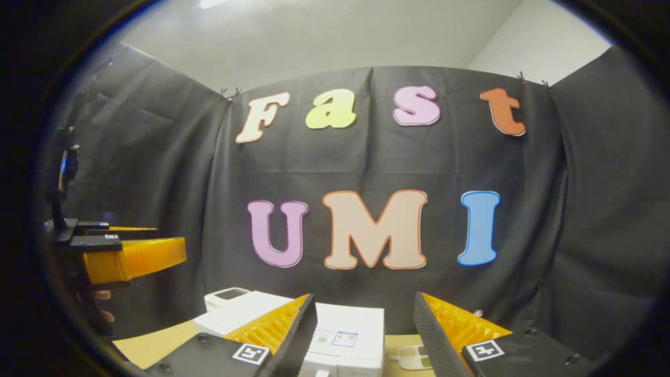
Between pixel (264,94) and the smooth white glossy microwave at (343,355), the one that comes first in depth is the smooth white glossy microwave at (343,355).
